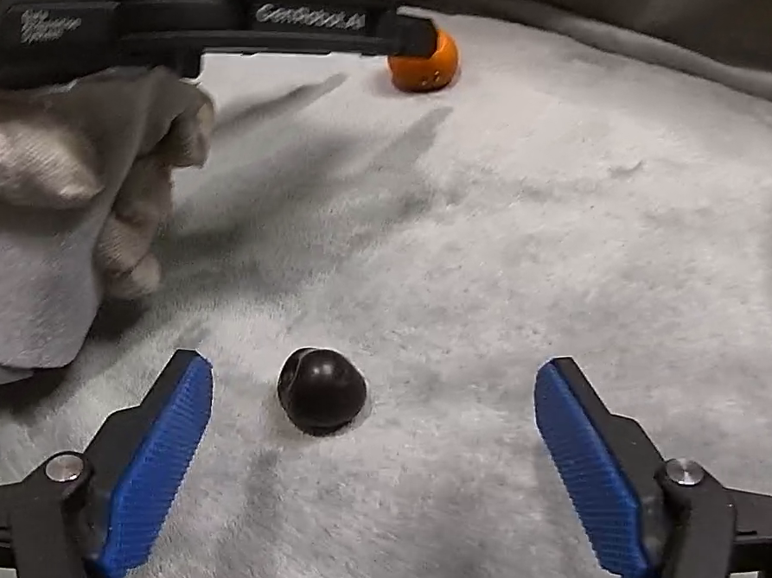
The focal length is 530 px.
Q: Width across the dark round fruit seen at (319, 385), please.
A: about 26mm
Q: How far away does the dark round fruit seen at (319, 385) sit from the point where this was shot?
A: about 144mm
